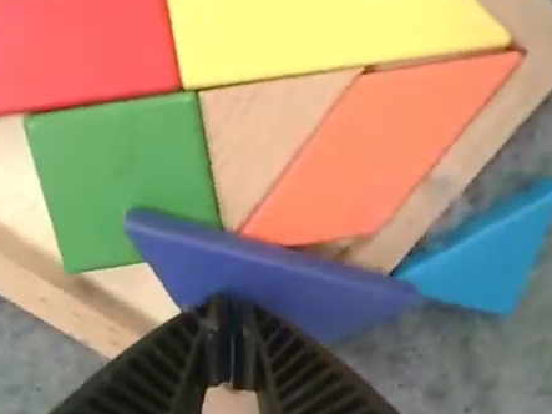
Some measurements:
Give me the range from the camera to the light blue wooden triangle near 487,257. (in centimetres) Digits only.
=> 13.0
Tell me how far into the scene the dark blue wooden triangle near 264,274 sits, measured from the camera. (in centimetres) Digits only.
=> 11.7
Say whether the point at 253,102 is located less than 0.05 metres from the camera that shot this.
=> no
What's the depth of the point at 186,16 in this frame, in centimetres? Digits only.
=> 10.7
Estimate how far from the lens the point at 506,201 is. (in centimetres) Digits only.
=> 13.4
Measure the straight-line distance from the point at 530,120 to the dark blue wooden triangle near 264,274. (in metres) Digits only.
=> 0.068
